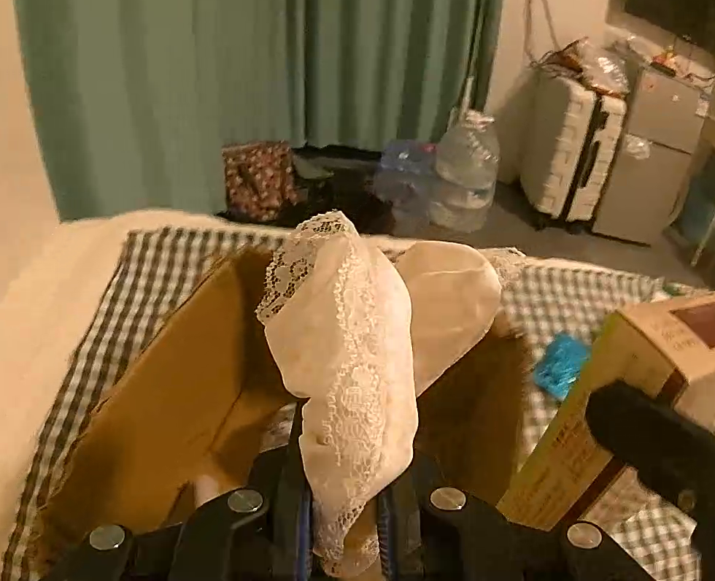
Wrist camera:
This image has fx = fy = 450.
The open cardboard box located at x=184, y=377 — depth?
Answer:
28.9 centimetres.
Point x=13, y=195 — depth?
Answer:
41.6 centimetres.
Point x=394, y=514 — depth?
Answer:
7.5 centimetres.
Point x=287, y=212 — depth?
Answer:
156.3 centimetres.
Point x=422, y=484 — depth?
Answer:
8.2 centimetres.
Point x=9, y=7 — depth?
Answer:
31.7 centimetres.
